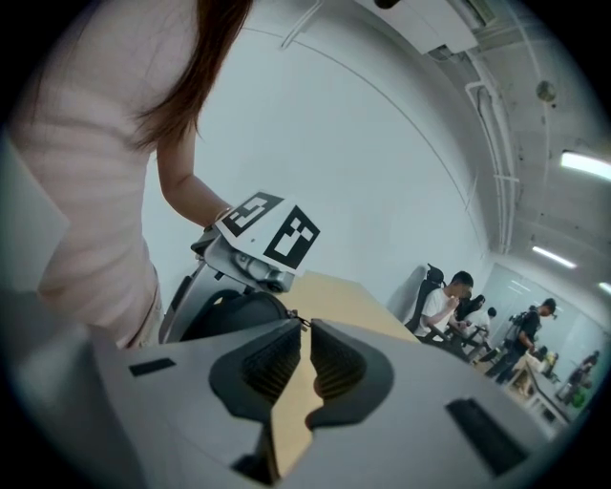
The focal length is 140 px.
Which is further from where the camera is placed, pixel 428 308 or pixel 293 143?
pixel 428 308

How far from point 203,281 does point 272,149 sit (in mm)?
803

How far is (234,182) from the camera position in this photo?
26.66 inches

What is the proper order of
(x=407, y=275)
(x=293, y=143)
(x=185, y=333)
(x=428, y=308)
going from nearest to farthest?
(x=185, y=333), (x=293, y=143), (x=428, y=308), (x=407, y=275)

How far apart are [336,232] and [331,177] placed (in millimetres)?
348

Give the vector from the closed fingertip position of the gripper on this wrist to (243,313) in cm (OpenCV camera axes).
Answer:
(-3.8, -0.5, -1.2)

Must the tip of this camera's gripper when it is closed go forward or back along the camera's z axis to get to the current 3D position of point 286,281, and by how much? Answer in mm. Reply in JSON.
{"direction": "forward", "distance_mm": 34}

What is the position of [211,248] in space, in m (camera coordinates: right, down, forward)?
(-0.076, 0.001, 0.103)

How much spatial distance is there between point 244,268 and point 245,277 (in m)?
0.01

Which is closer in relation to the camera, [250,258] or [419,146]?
[250,258]

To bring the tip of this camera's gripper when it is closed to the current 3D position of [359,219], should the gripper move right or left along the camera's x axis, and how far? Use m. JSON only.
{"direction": "right", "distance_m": 0.369}

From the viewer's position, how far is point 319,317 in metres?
0.52

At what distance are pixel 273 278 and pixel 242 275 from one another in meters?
0.03

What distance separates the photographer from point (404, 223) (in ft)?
3.45

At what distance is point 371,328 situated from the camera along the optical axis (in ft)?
1.85

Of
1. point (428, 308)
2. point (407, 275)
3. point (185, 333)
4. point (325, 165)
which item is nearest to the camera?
point (185, 333)

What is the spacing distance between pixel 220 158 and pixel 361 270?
119.4cm

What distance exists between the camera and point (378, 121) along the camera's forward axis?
0.74m

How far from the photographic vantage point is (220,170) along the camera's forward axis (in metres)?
0.64

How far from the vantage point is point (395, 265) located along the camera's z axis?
1.18m

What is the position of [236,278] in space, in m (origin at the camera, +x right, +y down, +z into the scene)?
(-0.064, 0.028, 0.123)

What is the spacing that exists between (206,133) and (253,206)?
0.86 m

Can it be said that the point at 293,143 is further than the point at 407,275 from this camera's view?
No

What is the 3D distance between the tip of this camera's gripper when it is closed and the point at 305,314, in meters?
0.44

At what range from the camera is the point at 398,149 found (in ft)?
2.74

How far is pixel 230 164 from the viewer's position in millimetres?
642

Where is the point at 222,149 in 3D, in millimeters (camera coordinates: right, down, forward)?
(-437, -518, 605)
